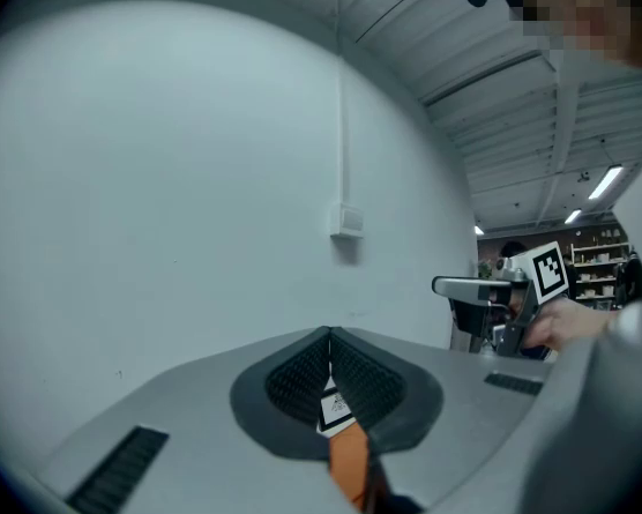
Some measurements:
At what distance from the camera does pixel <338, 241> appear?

The image puts pixel <338, 241> at a depth of 47.7 cm.

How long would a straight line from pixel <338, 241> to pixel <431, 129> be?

Straight-line distance, pixel <338, 241> to pixel <431, 129>: 138.4 cm.

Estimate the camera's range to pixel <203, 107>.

The camera's distance to pixel <203, 107> comes out to 28.0 cm.

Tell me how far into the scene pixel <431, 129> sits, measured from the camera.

By my estimate, pixel <431, 129> is 103.9 cm from the camera.

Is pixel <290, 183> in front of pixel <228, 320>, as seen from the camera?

no

